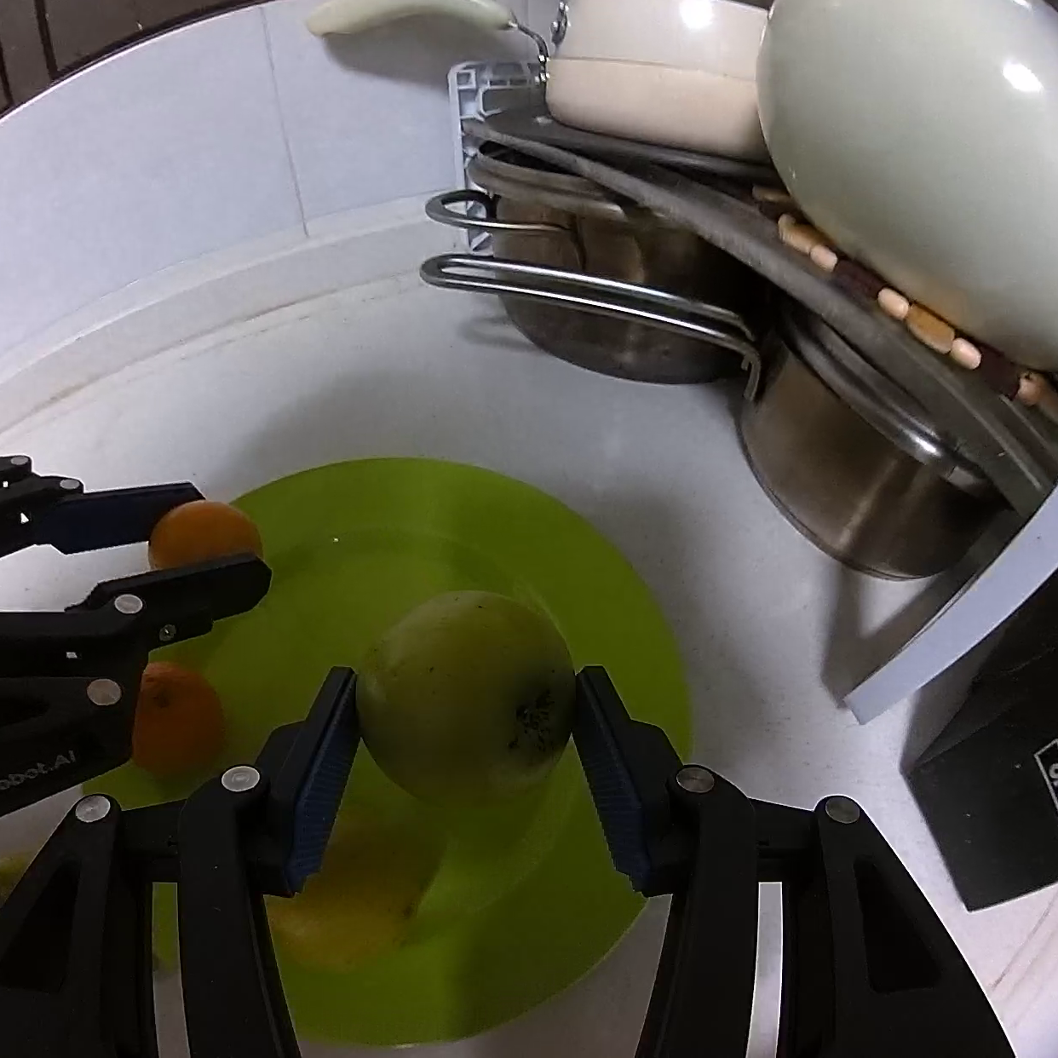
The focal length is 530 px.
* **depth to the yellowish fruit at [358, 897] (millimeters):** 101
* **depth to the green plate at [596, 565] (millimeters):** 186
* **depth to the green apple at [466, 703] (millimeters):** 94
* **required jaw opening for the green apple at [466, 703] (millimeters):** 47
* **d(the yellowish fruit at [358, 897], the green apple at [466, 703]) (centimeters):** 6.1
